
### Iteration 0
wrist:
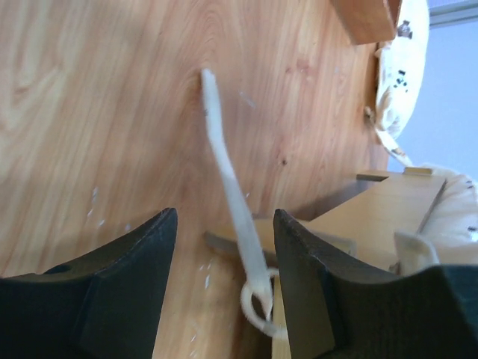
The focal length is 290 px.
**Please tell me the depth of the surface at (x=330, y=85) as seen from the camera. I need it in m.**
about 0.328 m

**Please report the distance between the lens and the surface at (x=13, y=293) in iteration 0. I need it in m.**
about 0.044 m


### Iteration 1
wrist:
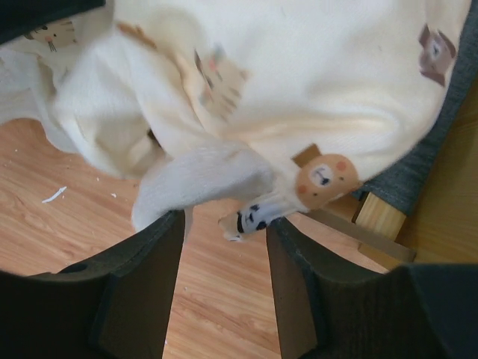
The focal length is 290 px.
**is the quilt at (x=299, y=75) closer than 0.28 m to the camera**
yes

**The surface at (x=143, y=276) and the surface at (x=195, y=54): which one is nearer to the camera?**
the surface at (x=143, y=276)

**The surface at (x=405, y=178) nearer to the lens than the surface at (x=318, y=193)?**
no


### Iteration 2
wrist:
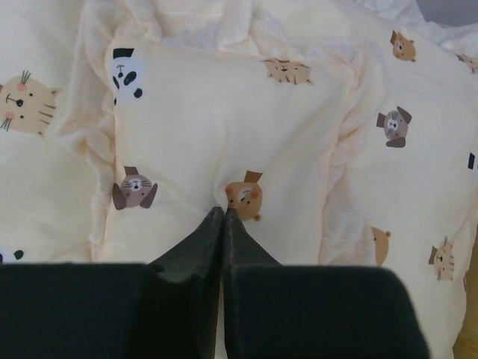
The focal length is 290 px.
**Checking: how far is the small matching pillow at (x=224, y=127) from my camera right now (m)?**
about 0.146 m

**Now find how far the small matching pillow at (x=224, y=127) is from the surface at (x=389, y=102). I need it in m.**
about 0.127 m

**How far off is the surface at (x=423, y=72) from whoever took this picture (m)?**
about 0.223 m

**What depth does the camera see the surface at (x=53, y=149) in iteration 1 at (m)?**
about 0.331 m

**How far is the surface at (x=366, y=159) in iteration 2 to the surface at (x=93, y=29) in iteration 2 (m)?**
about 0.176 m

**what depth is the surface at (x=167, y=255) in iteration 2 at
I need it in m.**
about 0.085 m

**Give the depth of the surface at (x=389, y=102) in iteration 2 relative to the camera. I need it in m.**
about 0.199 m

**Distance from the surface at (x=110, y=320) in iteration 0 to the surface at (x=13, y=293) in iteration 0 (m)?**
about 0.033 m

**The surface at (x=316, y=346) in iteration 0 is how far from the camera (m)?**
about 0.075 m

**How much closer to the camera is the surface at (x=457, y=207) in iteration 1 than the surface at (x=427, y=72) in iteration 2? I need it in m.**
0.060 m

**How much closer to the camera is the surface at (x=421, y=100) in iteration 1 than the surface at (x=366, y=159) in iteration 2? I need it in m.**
0.060 m

